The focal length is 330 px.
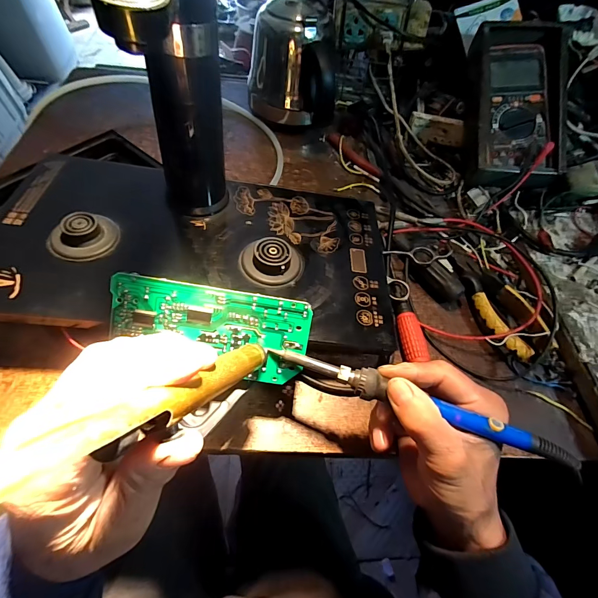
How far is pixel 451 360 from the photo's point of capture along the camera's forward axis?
0.342 m

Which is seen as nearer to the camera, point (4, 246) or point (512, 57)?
point (4, 246)

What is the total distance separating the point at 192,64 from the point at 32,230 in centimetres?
20.5

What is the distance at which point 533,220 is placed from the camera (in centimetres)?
42.2

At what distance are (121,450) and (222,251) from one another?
0.759 feet

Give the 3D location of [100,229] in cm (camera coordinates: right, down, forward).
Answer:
(-18.1, -6.3, 30.5)

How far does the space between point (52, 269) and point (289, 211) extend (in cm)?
22.9

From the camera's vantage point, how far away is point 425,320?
360 millimetres

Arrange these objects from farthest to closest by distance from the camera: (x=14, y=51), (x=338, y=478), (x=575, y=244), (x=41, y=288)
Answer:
1. (x=14, y=51)
2. (x=338, y=478)
3. (x=575, y=244)
4. (x=41, y=288)

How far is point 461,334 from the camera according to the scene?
359 millimetres

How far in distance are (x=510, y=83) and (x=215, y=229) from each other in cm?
42.9

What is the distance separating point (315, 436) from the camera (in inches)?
11.47

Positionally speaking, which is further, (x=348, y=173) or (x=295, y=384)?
(x=348, y=173)

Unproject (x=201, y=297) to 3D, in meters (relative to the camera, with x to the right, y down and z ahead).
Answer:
(-0.074, -0.001, 0.253)

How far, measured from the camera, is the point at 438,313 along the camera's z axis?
36.9 centimetres

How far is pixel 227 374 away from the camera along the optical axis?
0.594ft

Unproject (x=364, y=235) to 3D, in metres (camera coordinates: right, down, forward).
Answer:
(0.072, -0.070, 0.370)

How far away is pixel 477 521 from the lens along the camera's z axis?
0.728 ft

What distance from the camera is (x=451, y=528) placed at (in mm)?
239

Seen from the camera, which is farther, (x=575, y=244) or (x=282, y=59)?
(x=282, y=59)

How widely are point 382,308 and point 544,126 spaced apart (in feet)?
1.152

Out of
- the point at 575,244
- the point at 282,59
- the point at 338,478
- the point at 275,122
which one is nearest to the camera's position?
the point at 575,244

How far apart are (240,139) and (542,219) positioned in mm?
427
